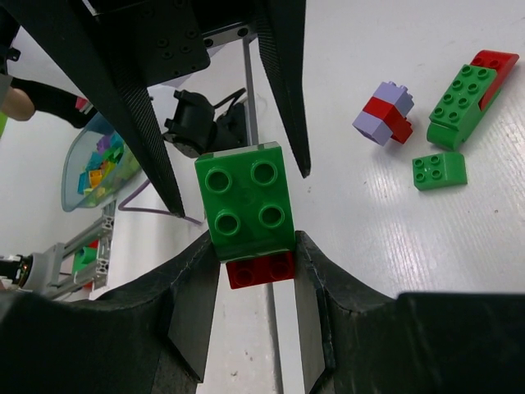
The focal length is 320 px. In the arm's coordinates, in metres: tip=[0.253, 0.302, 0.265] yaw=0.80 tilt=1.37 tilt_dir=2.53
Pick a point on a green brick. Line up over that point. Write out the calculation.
Green brick: pixel (243, 185)
Spot straight below the gripper: (418, 294)
Gap right in the image ≈ 0.019 m (measured parallel to the ground, though from here the point appears left of the landing spot)
Gap up in the image ≈ 0.009 m
Image right, in the arm's axes = (cos(yaw), sin(yaw)) = (cos(0.80), sin(0.80)) = (0.697, 0.717)
Image up, in the arm's axes = (-sin(yaw), cos(yaw)) = (-0.717, 0.697)
Move = gap right × image right + gap up × image up = 0.019 × (0.697, 0.717) + 0.009 × (-0.717, 0.697) = (0.007, 0.020) m
Target = tip + move = (0.253, 0.302) + (0.007, 0.020) = (0.260, 0.322) m
Length of the move = √(0.007² + 0.020²) = 0.021 m
Lined up to begin with (within 0.02 m)? 0.021 ≥ 0.02, so no
